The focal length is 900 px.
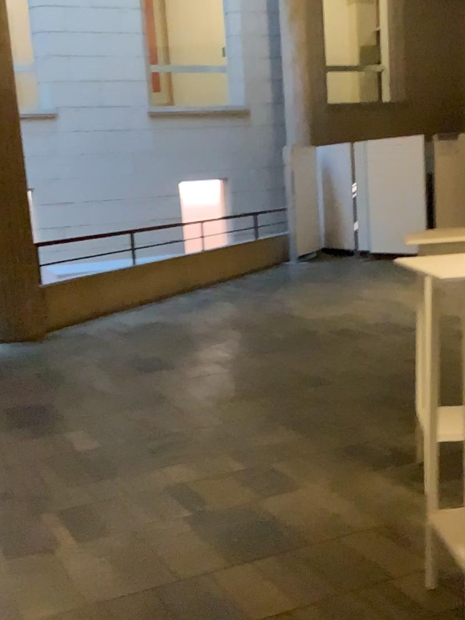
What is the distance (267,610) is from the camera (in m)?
3.06

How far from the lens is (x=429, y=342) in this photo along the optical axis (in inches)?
119

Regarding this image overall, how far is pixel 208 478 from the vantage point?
4.44 metres

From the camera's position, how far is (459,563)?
8.90 ft

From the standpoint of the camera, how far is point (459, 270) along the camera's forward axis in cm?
269

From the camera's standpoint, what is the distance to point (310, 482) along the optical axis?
4.25 metres

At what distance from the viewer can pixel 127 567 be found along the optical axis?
11.5 ft

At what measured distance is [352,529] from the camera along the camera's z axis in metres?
3.67

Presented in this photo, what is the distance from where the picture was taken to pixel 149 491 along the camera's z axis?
434cm
